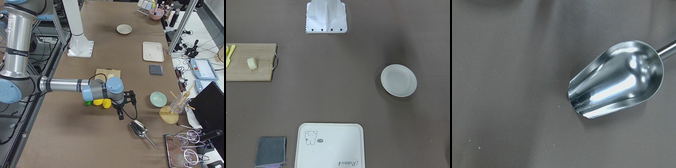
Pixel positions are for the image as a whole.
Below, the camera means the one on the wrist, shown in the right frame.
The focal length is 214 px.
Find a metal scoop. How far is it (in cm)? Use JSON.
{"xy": [617, 80], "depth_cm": 34.1}
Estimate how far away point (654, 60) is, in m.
0.32
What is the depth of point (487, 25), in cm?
36.6
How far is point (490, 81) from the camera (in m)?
0.36
